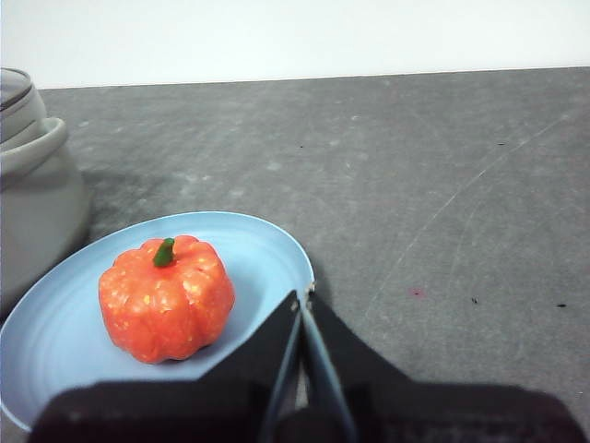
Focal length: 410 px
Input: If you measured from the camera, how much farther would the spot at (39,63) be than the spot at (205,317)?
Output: 60.2 cm.
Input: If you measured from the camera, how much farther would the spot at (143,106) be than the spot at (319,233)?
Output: 34.0 cm.
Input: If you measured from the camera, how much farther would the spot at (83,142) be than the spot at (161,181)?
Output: 11.8 cm.
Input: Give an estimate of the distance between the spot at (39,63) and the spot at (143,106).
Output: 32.6 cm.
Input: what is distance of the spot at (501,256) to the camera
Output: 31.2 cm.
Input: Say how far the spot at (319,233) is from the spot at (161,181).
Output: 21.2 cm.
